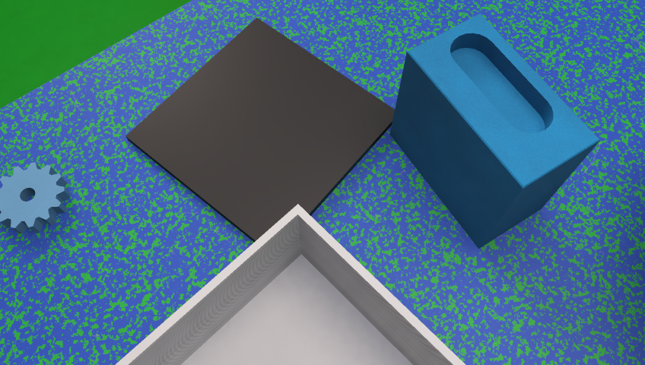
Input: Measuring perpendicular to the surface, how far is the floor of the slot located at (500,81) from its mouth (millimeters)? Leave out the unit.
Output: 10
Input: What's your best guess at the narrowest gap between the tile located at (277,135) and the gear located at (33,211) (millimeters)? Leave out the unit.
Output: 36
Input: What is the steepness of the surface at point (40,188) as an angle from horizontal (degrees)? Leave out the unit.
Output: 0
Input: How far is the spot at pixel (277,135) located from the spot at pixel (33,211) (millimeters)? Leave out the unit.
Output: 121
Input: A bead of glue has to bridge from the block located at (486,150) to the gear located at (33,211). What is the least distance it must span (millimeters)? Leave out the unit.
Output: 162
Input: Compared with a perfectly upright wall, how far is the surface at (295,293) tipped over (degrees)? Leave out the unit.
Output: 90
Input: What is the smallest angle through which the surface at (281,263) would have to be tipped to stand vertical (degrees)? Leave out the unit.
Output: 0
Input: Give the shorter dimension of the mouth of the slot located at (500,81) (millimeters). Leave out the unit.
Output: 19
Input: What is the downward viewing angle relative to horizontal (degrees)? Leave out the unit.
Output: 65
